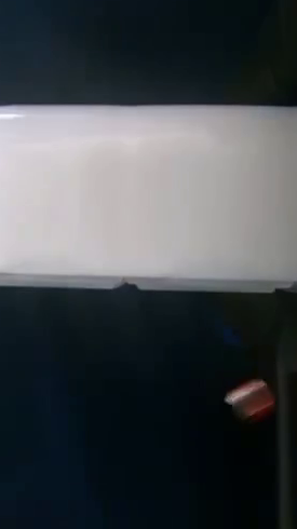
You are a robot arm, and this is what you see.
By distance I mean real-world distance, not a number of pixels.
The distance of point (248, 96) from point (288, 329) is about five centimetres.
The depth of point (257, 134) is six centimetres.
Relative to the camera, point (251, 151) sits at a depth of six centimetres.
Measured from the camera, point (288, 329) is five centimetres away.
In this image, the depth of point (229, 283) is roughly seven centimetres.
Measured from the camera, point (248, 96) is seven centimetres away.
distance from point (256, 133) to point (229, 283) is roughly three centimetres
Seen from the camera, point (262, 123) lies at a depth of seven centimetres.
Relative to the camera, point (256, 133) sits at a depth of six centimetres.
